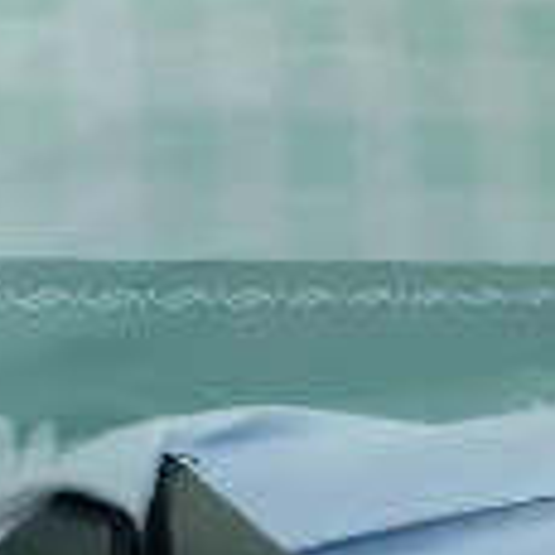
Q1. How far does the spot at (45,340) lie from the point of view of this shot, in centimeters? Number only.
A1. 51.1

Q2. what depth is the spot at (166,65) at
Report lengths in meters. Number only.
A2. 0.566

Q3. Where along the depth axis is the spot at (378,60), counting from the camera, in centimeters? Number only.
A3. 62.0

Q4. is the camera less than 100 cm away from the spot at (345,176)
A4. yes

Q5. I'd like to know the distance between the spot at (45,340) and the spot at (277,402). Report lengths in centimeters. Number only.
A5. 11.8

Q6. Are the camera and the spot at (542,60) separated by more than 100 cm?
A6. no

